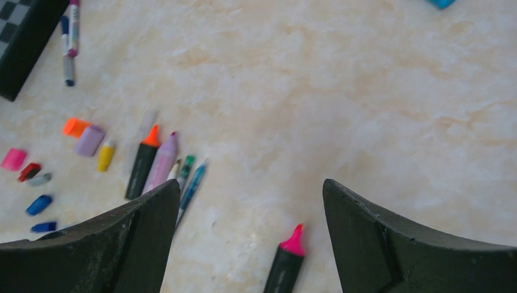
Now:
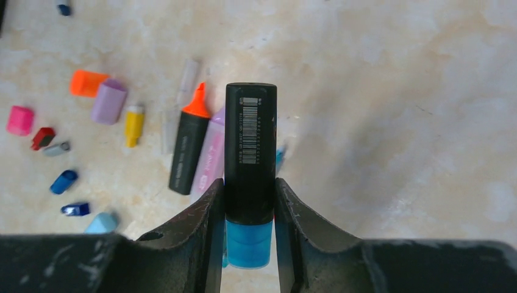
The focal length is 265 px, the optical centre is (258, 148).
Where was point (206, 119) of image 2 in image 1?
[156, 148]
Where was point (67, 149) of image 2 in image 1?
[49, 178]
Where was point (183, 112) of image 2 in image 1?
[141, 144]
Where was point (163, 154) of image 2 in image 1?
[123, 176]
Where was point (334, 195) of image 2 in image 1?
[236, 192]
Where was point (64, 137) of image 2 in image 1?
[48, 170]
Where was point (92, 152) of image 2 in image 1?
[68, 180]
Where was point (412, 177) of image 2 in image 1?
[282, 176]
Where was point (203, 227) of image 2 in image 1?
on the gripper
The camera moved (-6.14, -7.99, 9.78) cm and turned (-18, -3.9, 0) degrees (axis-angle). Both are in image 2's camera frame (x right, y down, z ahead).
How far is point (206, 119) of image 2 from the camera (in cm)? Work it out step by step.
Same point in image 1: (156, 148)
Lens distortion: small
Without the rotation = (156, 148) rotated by (18, 3.9, 0) degrees = (172, 63)
Disparity in y = 63 - 119 = -56 px
Pixels from centre = 63 - 148 = -85 px
Depth = (focal length * move down - pixels from centre * move ahead) / disparity = (265 * (-7.99) - (-85) * 9.78) / (-56) = (-2117.35 - (-831.3)) / (-56) = -1286.05 / (-56) = 23.0 cm
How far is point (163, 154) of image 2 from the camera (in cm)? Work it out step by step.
Same point in image 1: (123, 176)
Lens distortion: small
Without the rotation = (123, 176) rotated by (18, 3.9, 0) degrees = (143, 92)
Disparity in y = 92 - 154 = -62 px
Pixels from centre = 92 - 148 = -56 px
Depth = (focal length * move down - pixels from centre * move ahead) / disparity = (265 * (-7.99) - (-56) * 9.78) / (-62) = (-2117.35 - (-547.68)) / (-62) = -1569.67 / (-62) = 25.3 cm
